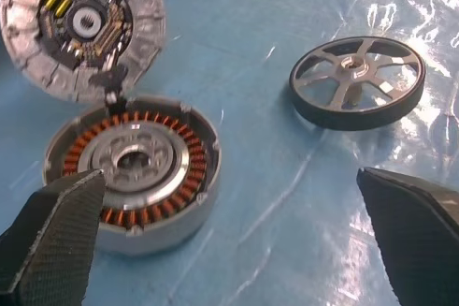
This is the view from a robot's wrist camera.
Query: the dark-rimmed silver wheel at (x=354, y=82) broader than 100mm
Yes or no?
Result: no
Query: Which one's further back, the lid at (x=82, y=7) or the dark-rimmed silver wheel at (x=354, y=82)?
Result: the dark-rimmed silver wheel
